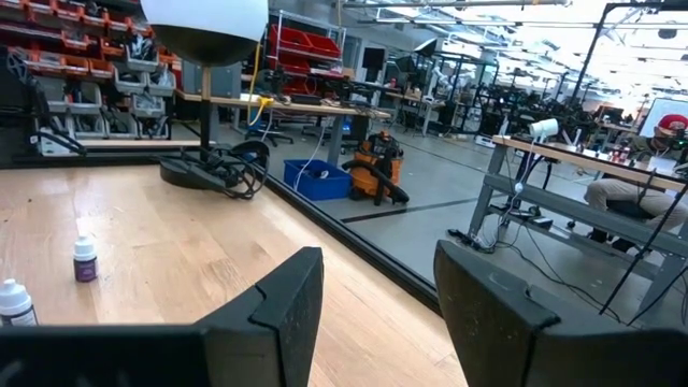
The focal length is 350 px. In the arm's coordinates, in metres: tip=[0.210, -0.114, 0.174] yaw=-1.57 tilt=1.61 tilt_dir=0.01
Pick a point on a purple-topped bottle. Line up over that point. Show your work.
Purple-topped bottle: at (85, 259)
Where the gripper would land: below the image
Offset right in the image ≈ -0.238 m
Offset up in the image ≈ 0.195 m
Image right, in the arm's axes = (cos(yaw), sin(yaw)) = (cos(-1.57), sin(-1.57)) = (0.001, -1.000)
Image up, in the arm's axes = (-sin(yaw), cos(yaw)) = (1.000, 0.001)
Move = offset right × image right + offset up × image up = -0.238 × (0.001, -1.000) + 0.195 × (1.000, 0.001) = (0.195, 0.238) m
New position = tip + move = (0.210, -0.114) + (0.195, 0.238) = (0.405, 0.124) m
Distance to move = √(0.195² + 0.238²) = 0.308 m
Lined up to begin with (within 0.02 m)? 0.308 ≥ 0.02, so no
